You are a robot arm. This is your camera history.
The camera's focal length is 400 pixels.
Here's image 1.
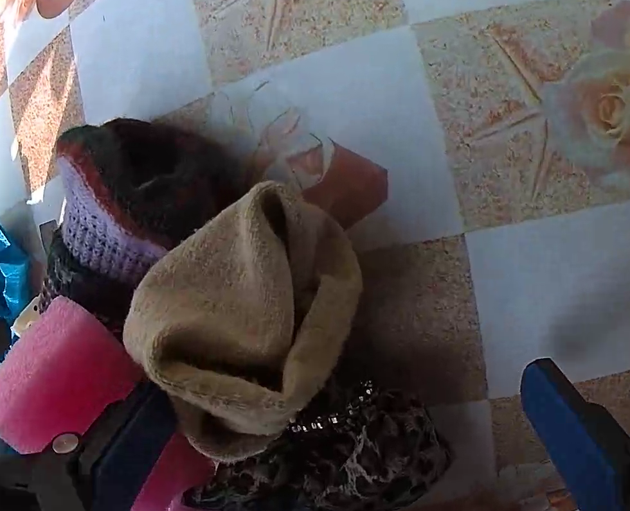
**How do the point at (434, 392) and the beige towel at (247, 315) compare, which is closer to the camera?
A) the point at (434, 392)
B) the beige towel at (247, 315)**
B

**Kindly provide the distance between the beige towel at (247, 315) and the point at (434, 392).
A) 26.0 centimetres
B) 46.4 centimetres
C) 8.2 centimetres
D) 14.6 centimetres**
C

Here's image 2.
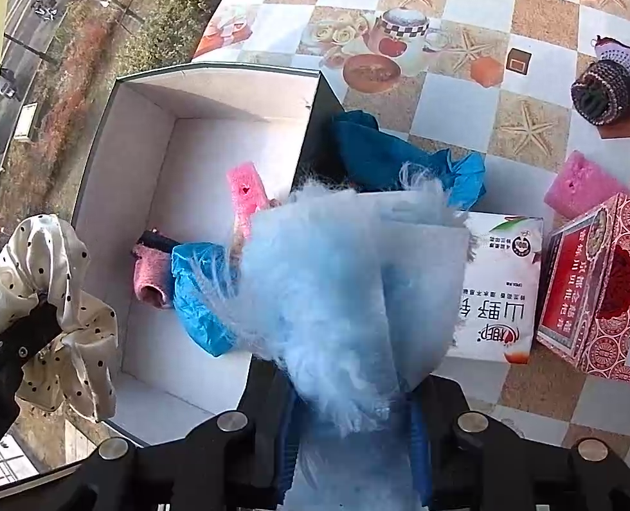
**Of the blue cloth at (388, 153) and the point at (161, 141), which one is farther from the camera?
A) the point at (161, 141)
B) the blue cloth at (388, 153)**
A

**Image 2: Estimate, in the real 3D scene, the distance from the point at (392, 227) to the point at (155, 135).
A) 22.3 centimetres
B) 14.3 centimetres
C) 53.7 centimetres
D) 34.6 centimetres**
D

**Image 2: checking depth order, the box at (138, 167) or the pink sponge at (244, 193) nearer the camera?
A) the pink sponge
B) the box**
A

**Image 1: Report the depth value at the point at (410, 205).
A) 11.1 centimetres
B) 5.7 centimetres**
A

